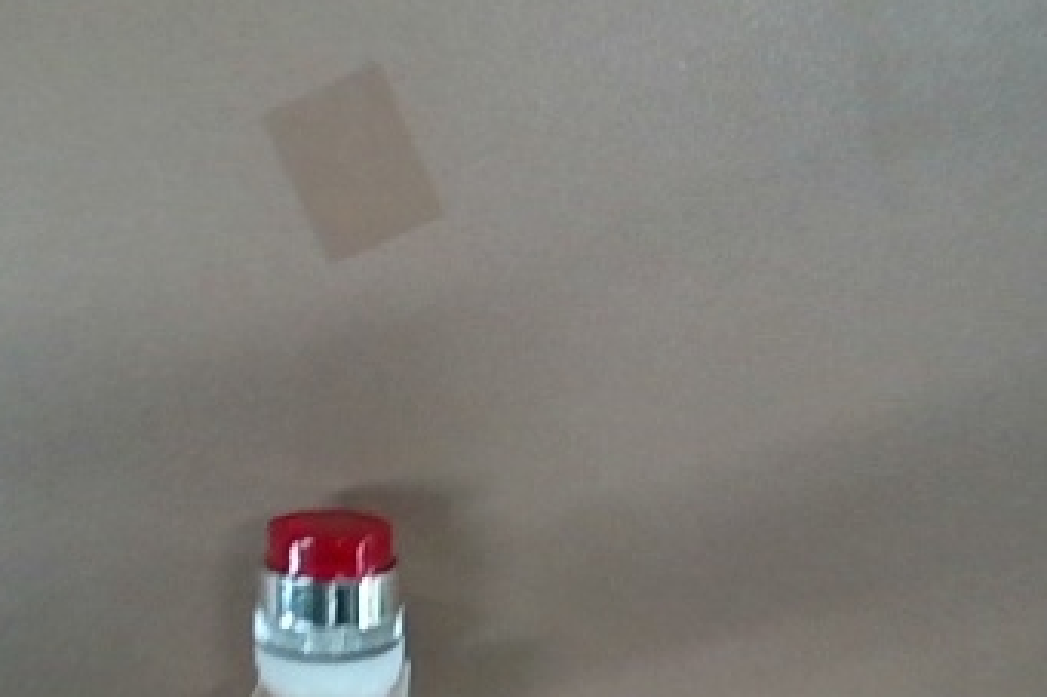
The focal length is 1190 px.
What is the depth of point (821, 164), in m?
0.220
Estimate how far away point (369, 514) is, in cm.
23.1
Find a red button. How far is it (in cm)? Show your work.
Pixel: (320, 541)
Edge pixels: (268, 545), (391, 545)
Span in pixels = 391 - 268 = 123 px
Actual span ≈ 2.2 cm
Depth = focal length * actual span / span in pixels = 1190 * 2.2 / 123 = 21.3 cm
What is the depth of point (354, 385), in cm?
23.1
